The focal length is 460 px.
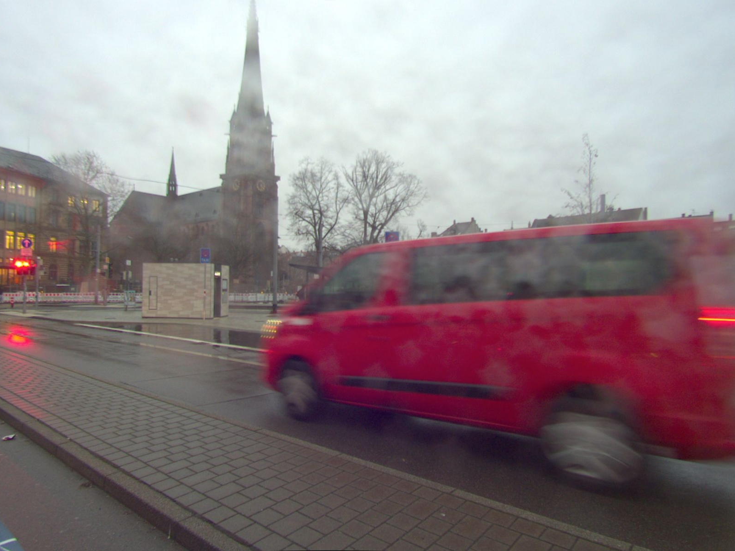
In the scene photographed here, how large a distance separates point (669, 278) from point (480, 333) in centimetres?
135

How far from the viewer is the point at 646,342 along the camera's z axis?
3307 mm

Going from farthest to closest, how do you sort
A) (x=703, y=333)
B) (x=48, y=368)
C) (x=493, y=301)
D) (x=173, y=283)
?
(x=173, y=283) → (x=48, y=368) → (x=493, y=301) → (x=703, y=333)

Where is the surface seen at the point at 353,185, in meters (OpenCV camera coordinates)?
(-2.11, -12.26, 64.29)

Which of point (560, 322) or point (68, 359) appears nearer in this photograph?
point (560, 322)

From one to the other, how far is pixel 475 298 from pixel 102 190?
72.3 metres

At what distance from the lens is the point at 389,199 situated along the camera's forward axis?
6627cm

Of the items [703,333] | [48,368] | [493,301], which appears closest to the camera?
[703,333]

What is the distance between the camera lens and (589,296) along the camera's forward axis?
3.49m

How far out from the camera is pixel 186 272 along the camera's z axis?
74.6 feet

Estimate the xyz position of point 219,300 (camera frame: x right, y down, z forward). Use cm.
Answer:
(-799, 129, 2407)

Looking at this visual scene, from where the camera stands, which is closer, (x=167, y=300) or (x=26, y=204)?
(x=167, y=300)

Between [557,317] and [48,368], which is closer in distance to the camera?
[557,317]

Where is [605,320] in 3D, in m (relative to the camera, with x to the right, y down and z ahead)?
(1.71, 0.31, 3.46)

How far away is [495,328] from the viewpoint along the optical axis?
3.86 m

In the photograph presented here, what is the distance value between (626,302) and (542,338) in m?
0.61

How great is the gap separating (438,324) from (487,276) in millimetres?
600

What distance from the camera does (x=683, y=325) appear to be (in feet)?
10.5

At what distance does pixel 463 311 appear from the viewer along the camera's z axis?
4015 millimetres

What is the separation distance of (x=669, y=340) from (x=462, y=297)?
150 cm

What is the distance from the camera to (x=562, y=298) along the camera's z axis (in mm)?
3643

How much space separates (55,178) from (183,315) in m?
55.5

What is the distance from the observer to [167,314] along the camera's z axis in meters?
22.7
